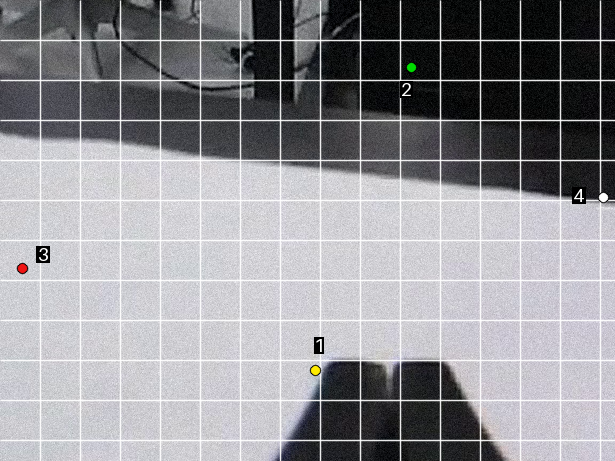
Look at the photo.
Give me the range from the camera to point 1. 40.8 cm
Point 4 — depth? 49.7 cm
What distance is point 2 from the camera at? 150.6 cm
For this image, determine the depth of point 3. 44.8 cm
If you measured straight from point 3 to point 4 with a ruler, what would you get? 26.4 cm
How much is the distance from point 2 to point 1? 114.4 cm
